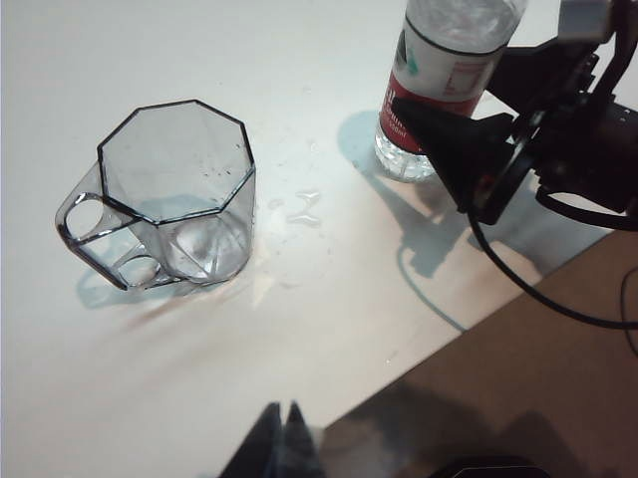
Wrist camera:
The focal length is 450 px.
fingertip distance (the bottle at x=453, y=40) ... 0.228 m
range to the mug from gripper tips ... 0.249 m
